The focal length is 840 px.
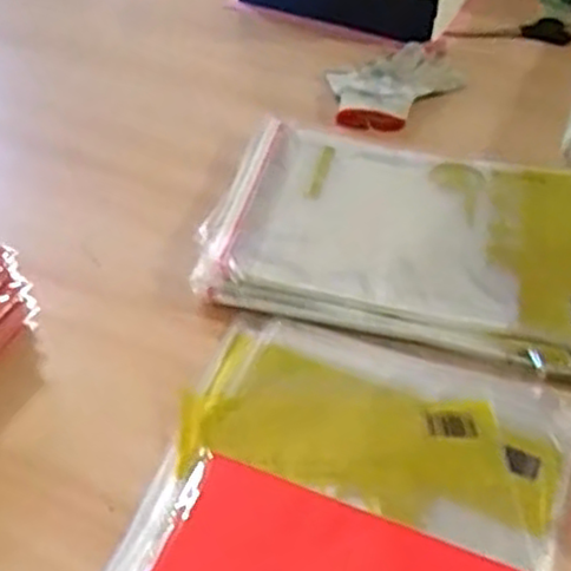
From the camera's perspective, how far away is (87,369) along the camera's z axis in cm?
61.5

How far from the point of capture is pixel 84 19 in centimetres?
96.2

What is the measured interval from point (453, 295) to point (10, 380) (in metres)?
0.342

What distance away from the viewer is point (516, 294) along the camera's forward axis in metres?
0.675

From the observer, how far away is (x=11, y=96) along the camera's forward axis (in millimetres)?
830

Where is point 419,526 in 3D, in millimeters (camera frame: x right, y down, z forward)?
(81, 148, 529)

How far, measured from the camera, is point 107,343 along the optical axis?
62.9 cm

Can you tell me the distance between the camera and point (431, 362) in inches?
24.51

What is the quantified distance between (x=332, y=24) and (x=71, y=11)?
318 millimetres

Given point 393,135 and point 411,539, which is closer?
point 411,539

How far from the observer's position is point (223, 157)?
0.797 meters

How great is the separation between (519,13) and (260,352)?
725mm

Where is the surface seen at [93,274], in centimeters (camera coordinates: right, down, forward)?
(-15.6, -0.9, 67.2)

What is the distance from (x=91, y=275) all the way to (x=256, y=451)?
21.3 centimetres

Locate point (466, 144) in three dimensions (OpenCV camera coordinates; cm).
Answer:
(18.8, -14.7, 88.6)

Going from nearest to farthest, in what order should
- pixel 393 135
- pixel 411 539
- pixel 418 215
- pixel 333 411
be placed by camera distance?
pixel 411 539 < pixel 333 411 < pixel 418 215 < pixel 393 135

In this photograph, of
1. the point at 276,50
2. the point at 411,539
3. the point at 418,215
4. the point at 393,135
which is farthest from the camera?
the point at 276,50

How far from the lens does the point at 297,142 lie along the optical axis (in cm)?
81.0

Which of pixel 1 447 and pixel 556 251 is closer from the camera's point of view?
pixel 1 447

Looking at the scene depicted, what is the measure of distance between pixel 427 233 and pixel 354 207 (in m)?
0.069

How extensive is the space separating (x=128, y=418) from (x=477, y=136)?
0.512m

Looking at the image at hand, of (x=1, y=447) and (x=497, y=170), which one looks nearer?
(x=1, y=447)

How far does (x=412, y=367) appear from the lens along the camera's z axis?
61.8 cm
